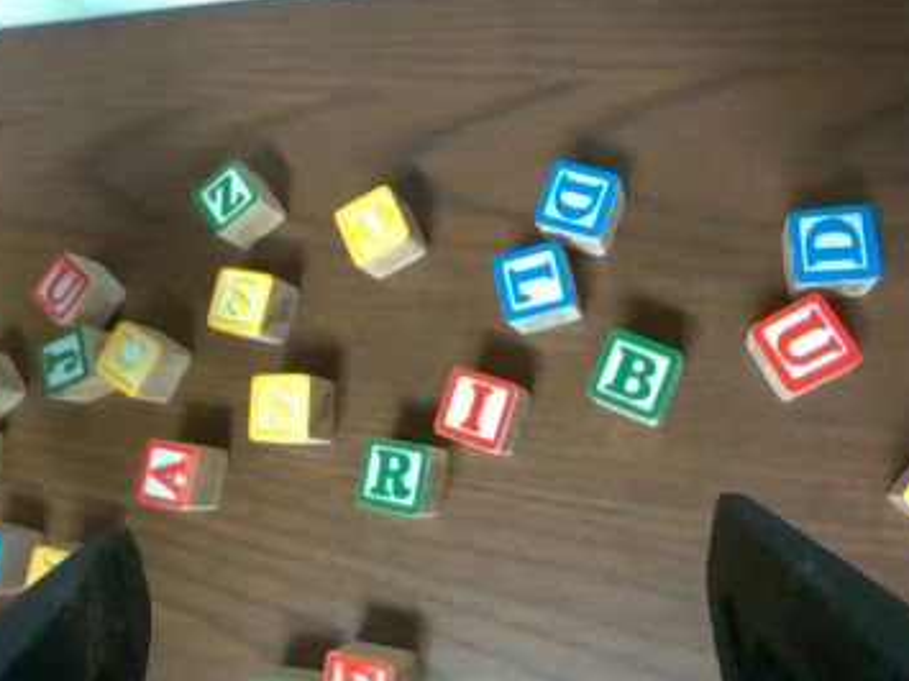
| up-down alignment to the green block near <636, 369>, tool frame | 10.0 cm down |
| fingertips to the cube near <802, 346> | 26.8 cm |
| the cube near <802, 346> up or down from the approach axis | down |
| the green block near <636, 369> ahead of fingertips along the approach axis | 21.8 cm |
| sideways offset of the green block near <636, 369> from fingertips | 9.2 cm to the right |
